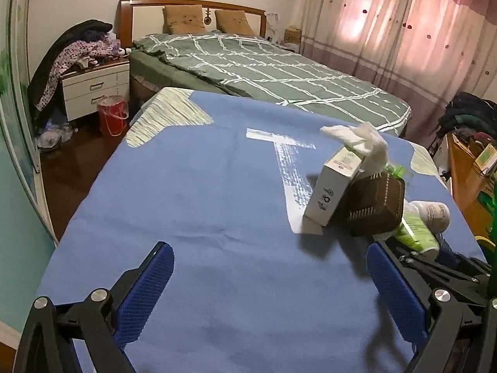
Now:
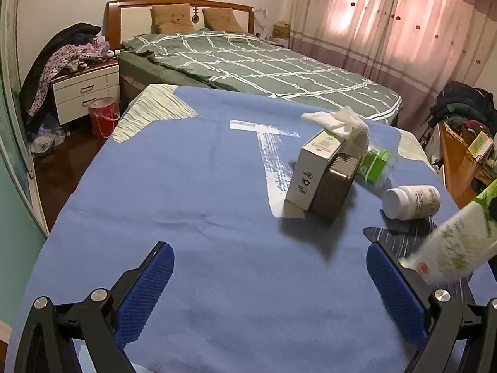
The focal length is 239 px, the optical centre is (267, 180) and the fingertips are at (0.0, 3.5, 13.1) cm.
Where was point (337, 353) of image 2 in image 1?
[352, 368]
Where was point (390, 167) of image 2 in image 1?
[406, 184]
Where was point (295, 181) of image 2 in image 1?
[315, 198]
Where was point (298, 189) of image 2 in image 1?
[317, 205]
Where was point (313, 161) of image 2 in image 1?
[335, 178]
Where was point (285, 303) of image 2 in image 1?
[304, 320]
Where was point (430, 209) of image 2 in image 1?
[440, 224]
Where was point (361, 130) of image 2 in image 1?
[381, 147]
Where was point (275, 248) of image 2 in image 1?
[294, 265]
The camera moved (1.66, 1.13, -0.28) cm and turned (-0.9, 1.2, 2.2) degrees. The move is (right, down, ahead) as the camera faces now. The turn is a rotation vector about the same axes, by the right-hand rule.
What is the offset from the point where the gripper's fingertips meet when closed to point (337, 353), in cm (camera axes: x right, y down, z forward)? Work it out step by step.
Same point in image 1: (352, 368)
Lens distortion: too large to triangulate
Depth by eye ≈ 14.9 cm
Right of the camera ≈ 5.7 cm
Down from the camera ≈ 14.1 cm
From the fingertips = (right, down, depth) − fingertips = (5.7, 14.1, 14.9) − (0.0, 3.5, 13.1) = (5.7, 10.6, 1.8) cm
Between the fingers? no
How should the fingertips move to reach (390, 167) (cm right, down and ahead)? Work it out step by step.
Same point in image 1: (406, 184)
Lens distortion: too large to triangulate
Depth by eye ≈ 31.7 cm
Right of the camera ≈ 18.1 cm
Down from the camera ≈ -1.8 cm
From the fingertips = (right, down, depth) − fingertips = (18.1, -1.8, 31.7) − (0.0, 3.5, 13.1) = (18.1, -5.3, 18.6) cm
Between the fingers? no
